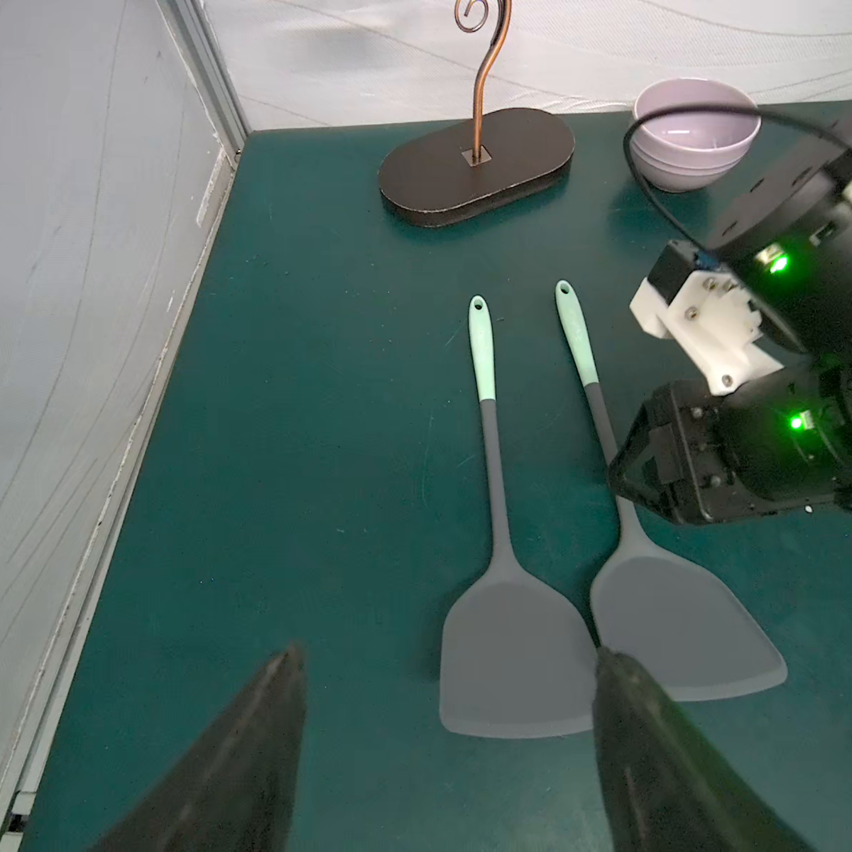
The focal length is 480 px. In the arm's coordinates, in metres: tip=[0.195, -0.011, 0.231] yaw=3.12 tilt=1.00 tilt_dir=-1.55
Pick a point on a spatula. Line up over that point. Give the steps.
Spatula: pixel (515, 681)
Going straight down, the gripper lands at: (474, 701)
Error right in the picture ~ 0.025 m
Error up in the picture ~ 0.010 m
Picture right, in the arm's axes = (cos(yaw), sin(yaw)) = (cos(3.12), sin(3.12)) = (-1.000, 0.022)
Picture up, in the arm's axes = (-sin(yaw), cos(yaw)) = (-0.022, -1.000)
Move = error right * picture right + error up * picture up = 0.025 * (-1.000, 0.022) + 0.010 * (-0.022, -1.000) = (-0.025, -0.009) m
Target = tip + move = (0.195, -0.011) + (-0.025, -0.009) = (0.170, -0.020) m
Distance to move = sqrt((-0.025)**2 + (-0.009)**2) = 0.027 m
Lined up before the move (within 0.02 m)? 0.027 >= 0.02, so no
